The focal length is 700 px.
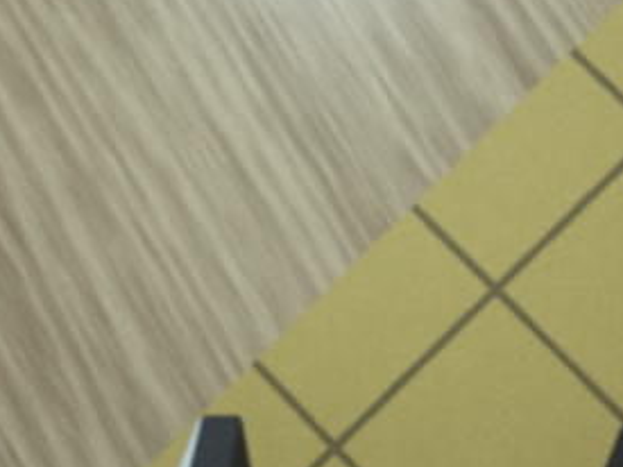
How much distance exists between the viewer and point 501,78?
0.15 metres

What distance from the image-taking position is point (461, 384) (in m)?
0.15

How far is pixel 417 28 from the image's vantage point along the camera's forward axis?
153 millimetres

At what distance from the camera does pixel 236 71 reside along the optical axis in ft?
0.52

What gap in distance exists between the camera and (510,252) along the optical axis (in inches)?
5.75

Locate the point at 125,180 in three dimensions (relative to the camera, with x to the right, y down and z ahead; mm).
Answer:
(-41, -12, 160)

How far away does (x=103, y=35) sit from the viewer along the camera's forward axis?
0.534ft

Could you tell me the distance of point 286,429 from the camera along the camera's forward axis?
150 millimetres

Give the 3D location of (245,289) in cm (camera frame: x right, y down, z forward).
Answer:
(-1.4, 1.2, 15.4)

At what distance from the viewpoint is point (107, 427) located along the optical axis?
156 millimetres

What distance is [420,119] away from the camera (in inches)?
5.96
